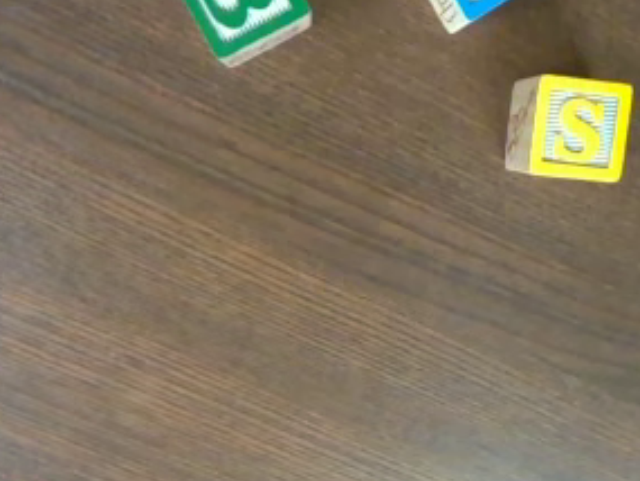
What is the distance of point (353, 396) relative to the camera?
26.1 centimetres

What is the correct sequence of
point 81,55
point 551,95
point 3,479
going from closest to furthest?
1. point 551,95
2. point 81,55
3. point 3,479

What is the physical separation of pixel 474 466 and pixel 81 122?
181 millimetres

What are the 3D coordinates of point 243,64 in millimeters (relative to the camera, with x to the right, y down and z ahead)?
(-23, -57, 245)

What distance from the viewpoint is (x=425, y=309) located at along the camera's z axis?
0.841ft

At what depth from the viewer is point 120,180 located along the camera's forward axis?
250 millimetres

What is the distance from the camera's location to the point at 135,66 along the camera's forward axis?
24.5 centimetres

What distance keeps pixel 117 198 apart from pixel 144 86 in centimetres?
3.7

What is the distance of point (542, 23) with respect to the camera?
0.241 meters

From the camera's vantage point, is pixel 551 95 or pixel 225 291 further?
pixel 225 291

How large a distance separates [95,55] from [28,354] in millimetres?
101

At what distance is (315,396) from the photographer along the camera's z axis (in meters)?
0.261

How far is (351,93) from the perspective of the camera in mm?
245

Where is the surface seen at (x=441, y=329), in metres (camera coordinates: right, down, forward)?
(0.044, 0.032, 0.257)

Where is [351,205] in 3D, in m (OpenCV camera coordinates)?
(0.012, -0.012, 0.251)

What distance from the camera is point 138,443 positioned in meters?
0.264

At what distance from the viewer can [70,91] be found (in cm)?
24.6

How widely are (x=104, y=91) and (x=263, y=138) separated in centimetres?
5.1

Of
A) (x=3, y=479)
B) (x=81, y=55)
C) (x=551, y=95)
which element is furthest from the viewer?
(x=3, y=479)

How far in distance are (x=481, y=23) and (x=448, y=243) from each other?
75mm

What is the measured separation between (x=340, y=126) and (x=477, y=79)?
4.9 cm

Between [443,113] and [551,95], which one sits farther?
[443,113]

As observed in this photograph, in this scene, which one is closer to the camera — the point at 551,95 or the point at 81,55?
the point at 551,95
